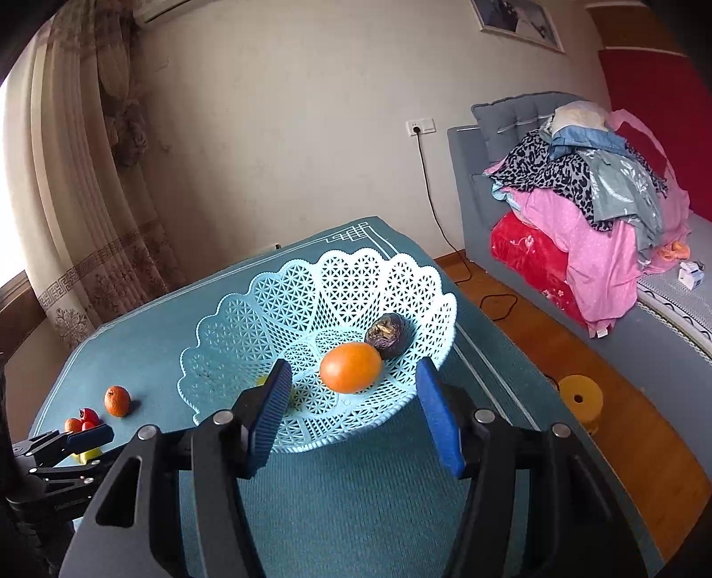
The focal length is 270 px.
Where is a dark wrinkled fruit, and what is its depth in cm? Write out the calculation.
Position in the image: (390, 336)
Opposite edges: (376, 320), (406, 349)
Span in pixels = sqrt((406 - 376)^2 + (349 - 320)^2) = 42 px
Actual span ≈ 3.2 cm
Distance = focal length * actual span / span in pixels = 270 * 3.2 / 42 = 20.6 cm
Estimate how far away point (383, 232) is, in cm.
45.6
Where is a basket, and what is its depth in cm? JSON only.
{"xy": [232, 329], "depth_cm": 24.7}
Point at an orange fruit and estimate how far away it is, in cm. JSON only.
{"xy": [350, 368], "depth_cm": 17.4}
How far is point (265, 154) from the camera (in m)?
1.237
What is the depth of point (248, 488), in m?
0.145
